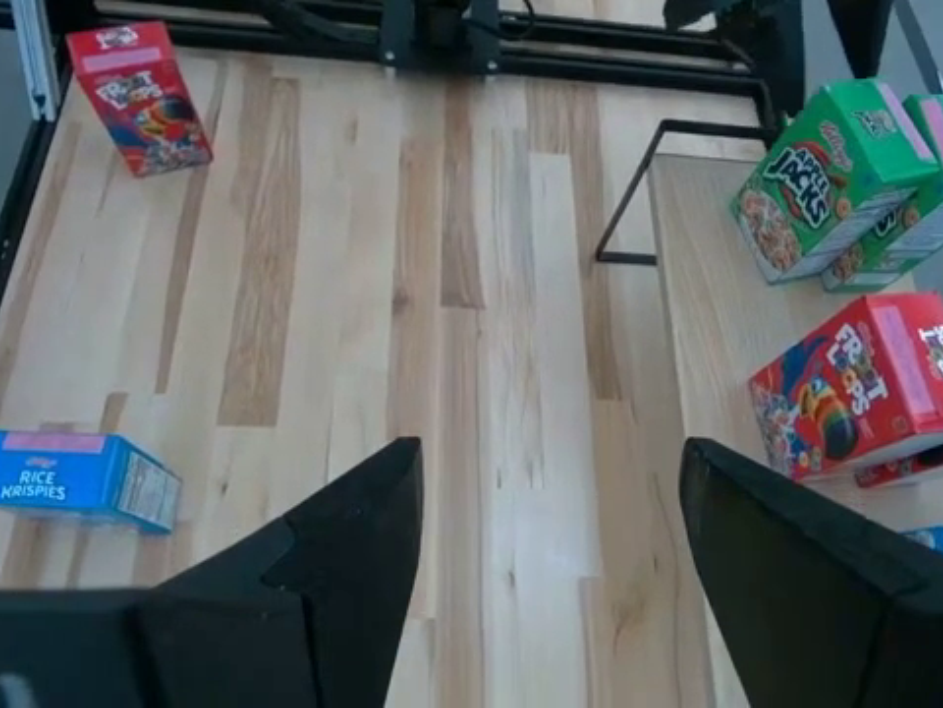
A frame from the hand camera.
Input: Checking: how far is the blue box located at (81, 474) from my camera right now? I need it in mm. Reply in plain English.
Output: Seen from the camera, the blue box located at (81, 474) lies at a depth of 365 millimetres.
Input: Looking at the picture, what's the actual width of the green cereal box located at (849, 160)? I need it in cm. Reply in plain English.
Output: The green cereal box located at (849, 160) is roughly 8.2 centimetres across.
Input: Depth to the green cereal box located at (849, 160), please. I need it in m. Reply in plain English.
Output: The z-distance from the camera to the green cereal box located at (849, 160) is 0.363 metres.
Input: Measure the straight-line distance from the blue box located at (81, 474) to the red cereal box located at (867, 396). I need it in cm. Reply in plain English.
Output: From the blue box located at (81, 474) to the red cereal box located at (867, 396) it is 43.2 centimetres.
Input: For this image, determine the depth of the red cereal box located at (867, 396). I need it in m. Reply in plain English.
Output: The red cereal box located at (867, 396) is at a depth of 0.316 metres.
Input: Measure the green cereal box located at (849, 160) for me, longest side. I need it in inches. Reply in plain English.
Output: Tip to tip, the green cereal box located at (849, 160) measures about 4.9 inches.
